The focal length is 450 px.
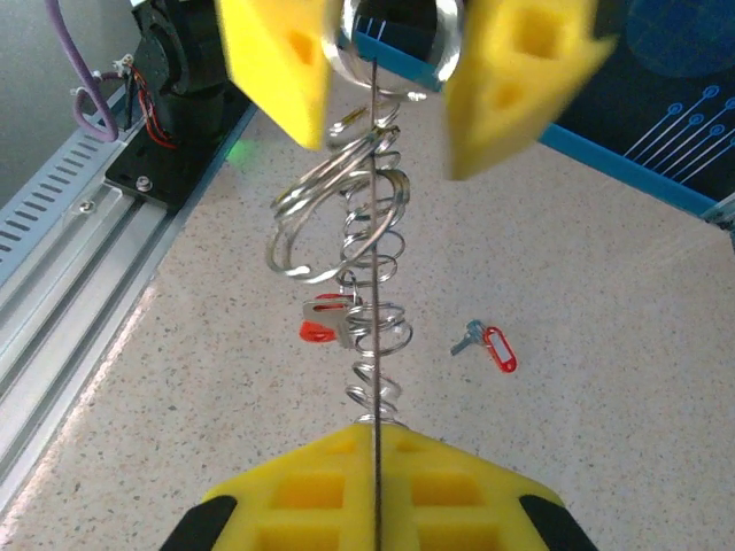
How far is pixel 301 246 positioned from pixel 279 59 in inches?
13.93

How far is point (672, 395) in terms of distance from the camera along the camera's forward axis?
0.50 metres

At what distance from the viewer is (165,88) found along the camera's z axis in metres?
0.37

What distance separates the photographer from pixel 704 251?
0.65 metres

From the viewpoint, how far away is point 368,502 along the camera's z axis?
0.204 ft

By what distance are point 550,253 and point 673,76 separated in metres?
0.32

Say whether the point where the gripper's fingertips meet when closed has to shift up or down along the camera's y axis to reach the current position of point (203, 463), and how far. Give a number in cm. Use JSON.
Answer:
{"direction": "down", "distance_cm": 9.8}

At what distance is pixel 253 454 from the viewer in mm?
336

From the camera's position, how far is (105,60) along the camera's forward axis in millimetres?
472

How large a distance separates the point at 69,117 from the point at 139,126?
0.06 meters

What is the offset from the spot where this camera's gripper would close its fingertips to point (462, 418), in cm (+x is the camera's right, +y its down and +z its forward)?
(8.2, 9.0, 31.0)

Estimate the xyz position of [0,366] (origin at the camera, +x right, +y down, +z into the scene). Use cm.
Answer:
(-25.8, 6.1, 31.2)

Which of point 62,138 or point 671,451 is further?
point 671,451

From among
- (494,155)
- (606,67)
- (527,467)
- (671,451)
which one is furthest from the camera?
(606,67)

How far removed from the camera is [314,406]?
14.44 inches

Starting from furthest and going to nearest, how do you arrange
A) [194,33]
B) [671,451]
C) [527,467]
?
[671,451], [527,467], [194,33]

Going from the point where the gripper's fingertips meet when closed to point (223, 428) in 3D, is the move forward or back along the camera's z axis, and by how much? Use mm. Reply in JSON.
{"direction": "forward", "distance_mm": 244}

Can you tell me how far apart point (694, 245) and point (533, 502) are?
74.4cm

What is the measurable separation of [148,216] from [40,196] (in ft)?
0.28

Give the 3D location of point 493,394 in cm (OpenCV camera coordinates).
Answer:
(11.8, 10.8, 42.5)

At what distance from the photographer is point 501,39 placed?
0.09m

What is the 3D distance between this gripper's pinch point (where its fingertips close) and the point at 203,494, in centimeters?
27.5

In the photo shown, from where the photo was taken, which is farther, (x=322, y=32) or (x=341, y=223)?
(x=341, y=223)

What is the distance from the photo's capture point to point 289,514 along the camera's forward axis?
6.0 centimetres

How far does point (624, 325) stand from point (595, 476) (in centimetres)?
19.0

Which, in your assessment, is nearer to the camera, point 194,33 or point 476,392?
point 194,33

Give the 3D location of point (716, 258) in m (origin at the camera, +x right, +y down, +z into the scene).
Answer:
(0.507, -0.031, 0.650)
